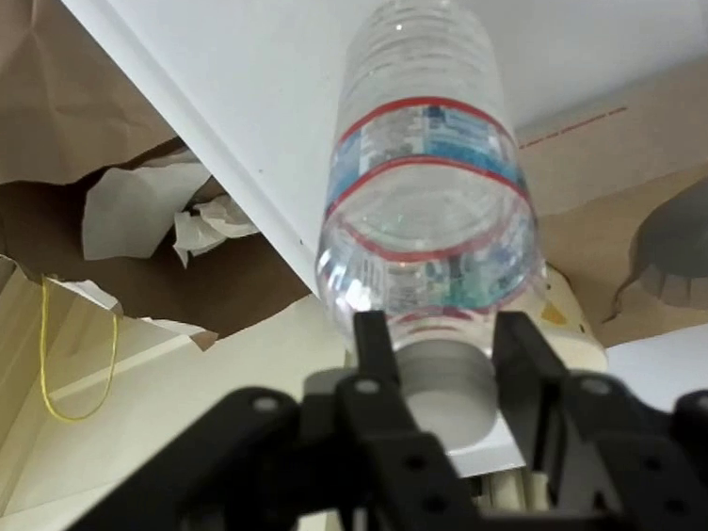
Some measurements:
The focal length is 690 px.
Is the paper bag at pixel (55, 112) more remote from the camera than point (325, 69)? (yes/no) yes
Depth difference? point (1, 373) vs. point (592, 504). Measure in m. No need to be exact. approximately 1.40 meters
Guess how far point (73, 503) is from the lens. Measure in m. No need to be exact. approximately 1.10 meters
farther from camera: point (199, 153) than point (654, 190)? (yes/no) yes
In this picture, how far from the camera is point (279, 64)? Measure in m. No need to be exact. approximately 0.36 meters
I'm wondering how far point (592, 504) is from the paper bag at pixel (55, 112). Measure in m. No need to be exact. approximately 0.55 meters
